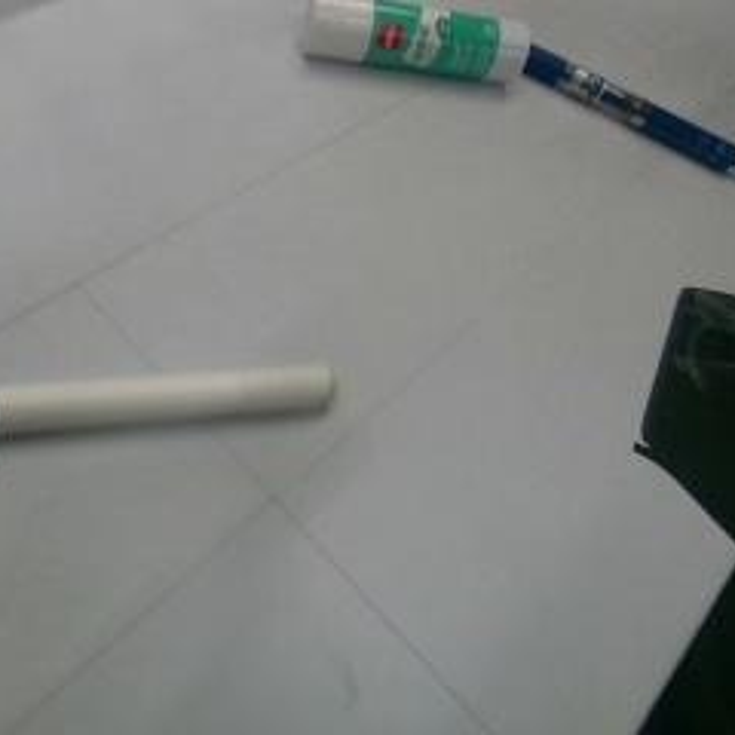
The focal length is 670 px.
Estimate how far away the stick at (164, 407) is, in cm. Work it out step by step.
Actual span: about 1.4 cm
Opposite edges: (163, 376), (166, 425)
Span in the image = sqrt((166 - 163)^2 + (425 - 376)^2) = 49 px
Distance from the camera = focal length * actual span / span in the image = 670 * 1.4 / 49 = 19.1 cm
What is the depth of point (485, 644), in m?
0.18
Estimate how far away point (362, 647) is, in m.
0.17
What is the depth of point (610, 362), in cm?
23.5
